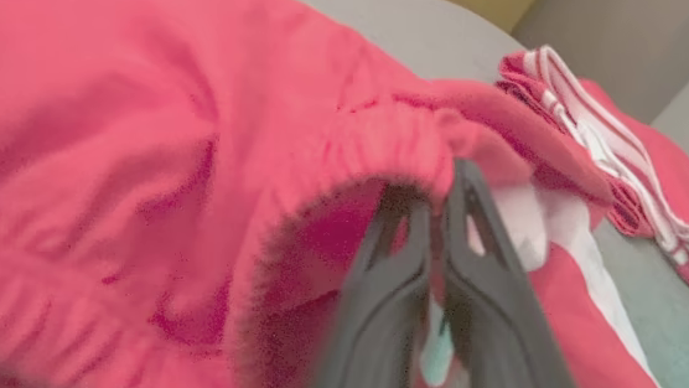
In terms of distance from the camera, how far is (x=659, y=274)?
12.72 inches

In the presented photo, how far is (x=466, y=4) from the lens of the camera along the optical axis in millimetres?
754

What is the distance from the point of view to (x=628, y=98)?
0.78m

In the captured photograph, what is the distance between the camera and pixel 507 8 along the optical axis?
0.81 meters

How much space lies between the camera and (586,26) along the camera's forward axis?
2.624ft

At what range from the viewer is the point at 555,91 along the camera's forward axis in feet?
1.21

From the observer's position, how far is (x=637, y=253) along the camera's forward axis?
1.063 feet
